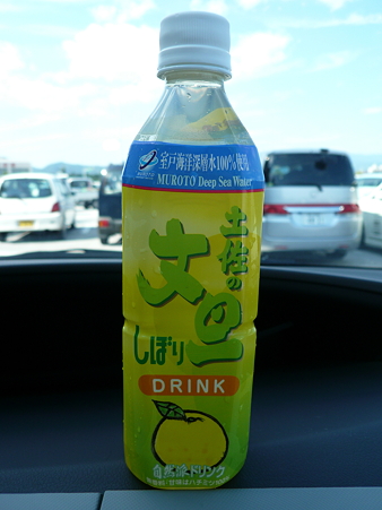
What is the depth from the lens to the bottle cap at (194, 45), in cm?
17.8
